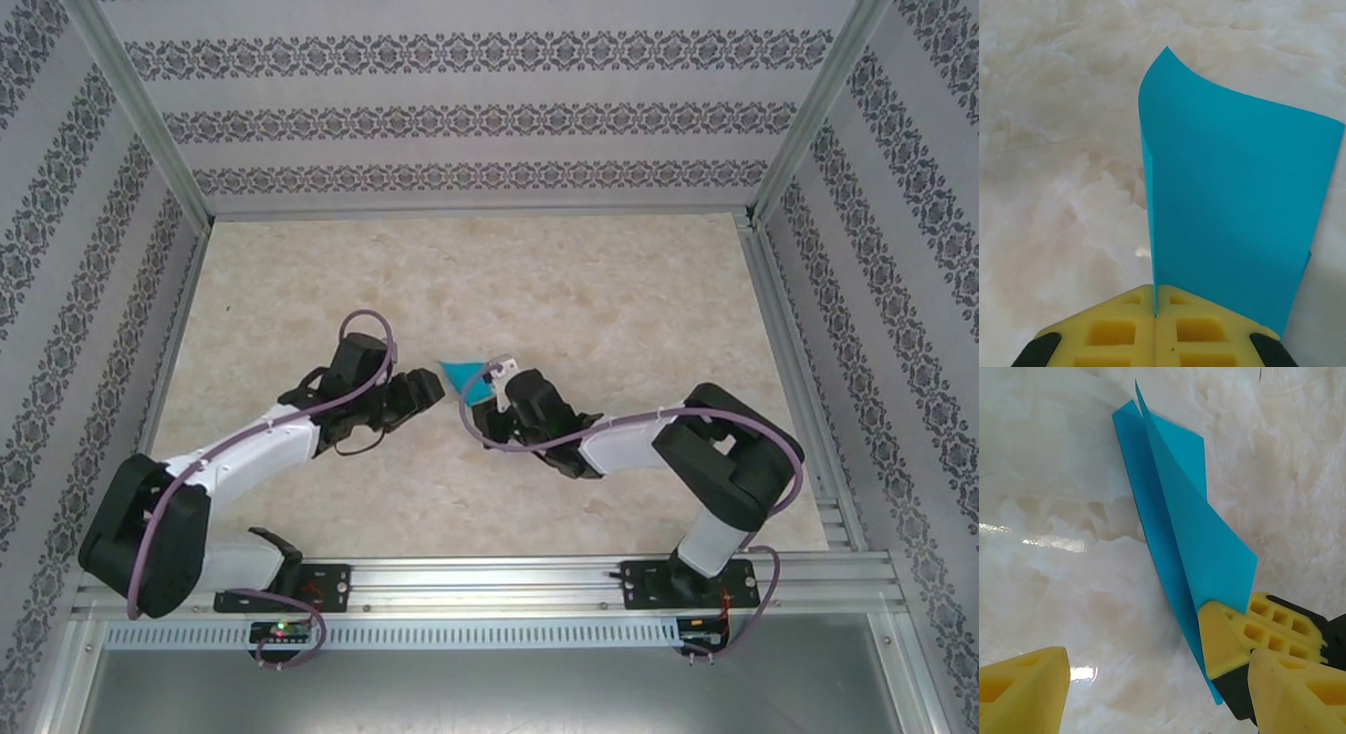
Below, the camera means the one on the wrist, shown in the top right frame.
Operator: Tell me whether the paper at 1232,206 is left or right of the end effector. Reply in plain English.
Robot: Right, I think.
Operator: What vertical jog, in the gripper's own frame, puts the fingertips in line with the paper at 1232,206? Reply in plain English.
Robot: 0.4 cm up in the wrist view.
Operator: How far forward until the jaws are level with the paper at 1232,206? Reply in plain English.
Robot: Looks like 5.1 cm.
